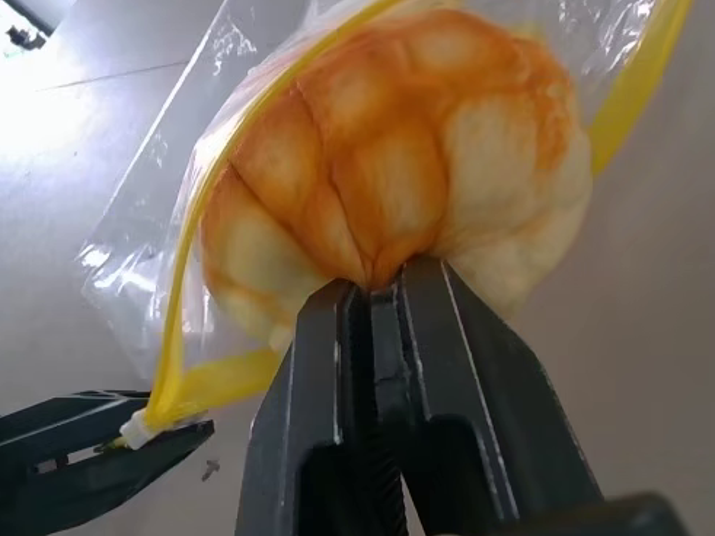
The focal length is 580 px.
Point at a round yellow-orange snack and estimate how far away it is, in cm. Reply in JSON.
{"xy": [428, 136], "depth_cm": 8.5}
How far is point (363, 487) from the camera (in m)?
0.063
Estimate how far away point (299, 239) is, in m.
0.089
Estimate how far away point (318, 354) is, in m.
0.074
